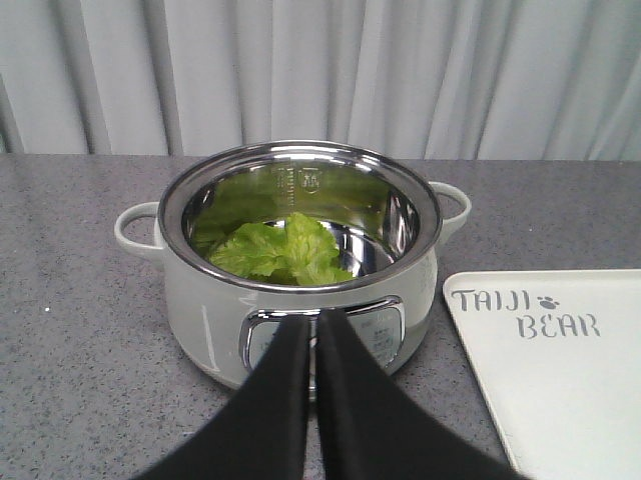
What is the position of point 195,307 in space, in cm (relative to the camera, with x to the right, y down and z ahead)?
(-8.3, 6.5, 36.6)

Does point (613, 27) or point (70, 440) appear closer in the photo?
point (70, 440)

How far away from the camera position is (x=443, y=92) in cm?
73.6

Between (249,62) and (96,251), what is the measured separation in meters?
0.345

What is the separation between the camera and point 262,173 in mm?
506

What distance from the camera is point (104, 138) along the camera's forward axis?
78.8 cm

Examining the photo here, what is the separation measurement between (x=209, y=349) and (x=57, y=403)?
144 millimetres

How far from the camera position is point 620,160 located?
805mm

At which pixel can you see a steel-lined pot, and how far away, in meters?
(205, 310), 0.359 meters

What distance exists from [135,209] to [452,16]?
507 millimetres

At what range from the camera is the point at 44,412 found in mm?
403

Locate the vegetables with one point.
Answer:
[284, 251]

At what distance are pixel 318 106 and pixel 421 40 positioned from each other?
0.566 ft

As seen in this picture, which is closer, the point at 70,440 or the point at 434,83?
the point at 70,440

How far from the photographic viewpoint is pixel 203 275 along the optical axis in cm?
34.4

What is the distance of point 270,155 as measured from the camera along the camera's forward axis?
0.506 metres

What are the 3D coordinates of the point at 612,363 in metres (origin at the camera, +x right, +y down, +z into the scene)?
(0.271, 0.128, 0.447)

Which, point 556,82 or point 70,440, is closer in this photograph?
point 70,440

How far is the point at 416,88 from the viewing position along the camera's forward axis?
0.748m
